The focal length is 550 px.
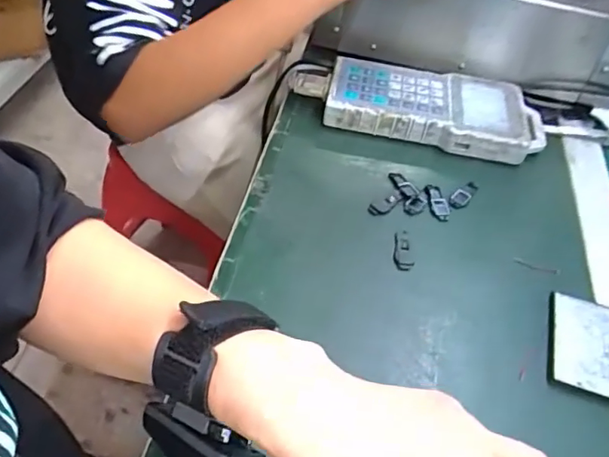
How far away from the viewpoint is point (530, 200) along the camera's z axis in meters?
0.507

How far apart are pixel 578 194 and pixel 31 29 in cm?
121.0

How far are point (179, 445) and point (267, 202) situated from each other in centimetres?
23.5

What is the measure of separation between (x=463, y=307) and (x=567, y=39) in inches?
12.72

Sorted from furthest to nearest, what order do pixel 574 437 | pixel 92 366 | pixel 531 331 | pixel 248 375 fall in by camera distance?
1. pixel 531 331
2. pixel 574 437
3. pixel 92 366
4. pixel 248 375

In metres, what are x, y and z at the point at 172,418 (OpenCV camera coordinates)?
(-0.070, 0.101, 0.290)

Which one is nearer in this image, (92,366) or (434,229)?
(92,366)

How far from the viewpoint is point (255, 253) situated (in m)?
0.442

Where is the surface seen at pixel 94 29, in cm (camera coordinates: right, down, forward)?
(-20.3, -19.2, 52.8)

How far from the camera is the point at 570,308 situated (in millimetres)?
421

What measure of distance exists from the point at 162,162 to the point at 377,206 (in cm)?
41.8

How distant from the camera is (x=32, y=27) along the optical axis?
4.047ft

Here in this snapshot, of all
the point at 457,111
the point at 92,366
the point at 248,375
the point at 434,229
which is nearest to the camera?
the point at 248,375

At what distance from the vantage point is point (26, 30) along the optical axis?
4.067ft

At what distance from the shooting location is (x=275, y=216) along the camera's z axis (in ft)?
1.534

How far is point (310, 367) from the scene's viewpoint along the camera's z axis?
26.1 cm

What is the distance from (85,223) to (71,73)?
0.552 m

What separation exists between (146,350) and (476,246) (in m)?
0.298

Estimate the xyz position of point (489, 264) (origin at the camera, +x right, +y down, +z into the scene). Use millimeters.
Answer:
(154, 30, 454)

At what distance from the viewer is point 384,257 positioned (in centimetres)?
44.6

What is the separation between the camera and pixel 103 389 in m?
1.066

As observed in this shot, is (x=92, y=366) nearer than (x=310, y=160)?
Yes
